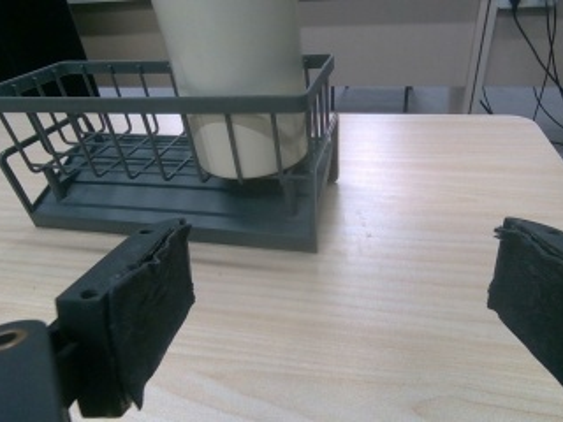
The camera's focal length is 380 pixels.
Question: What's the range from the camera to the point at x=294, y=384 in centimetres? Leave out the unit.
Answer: 17.9

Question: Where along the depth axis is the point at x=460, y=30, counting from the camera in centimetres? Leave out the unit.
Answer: 134.8

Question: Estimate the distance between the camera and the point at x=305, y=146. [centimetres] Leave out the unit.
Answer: 25.2

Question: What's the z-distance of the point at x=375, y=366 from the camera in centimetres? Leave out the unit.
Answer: 18.2

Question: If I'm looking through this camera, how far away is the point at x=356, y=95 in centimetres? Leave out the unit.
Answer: 241.2

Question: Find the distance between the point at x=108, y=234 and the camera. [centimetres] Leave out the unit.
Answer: 29.7

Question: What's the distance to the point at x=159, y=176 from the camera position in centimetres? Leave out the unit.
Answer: 30.6

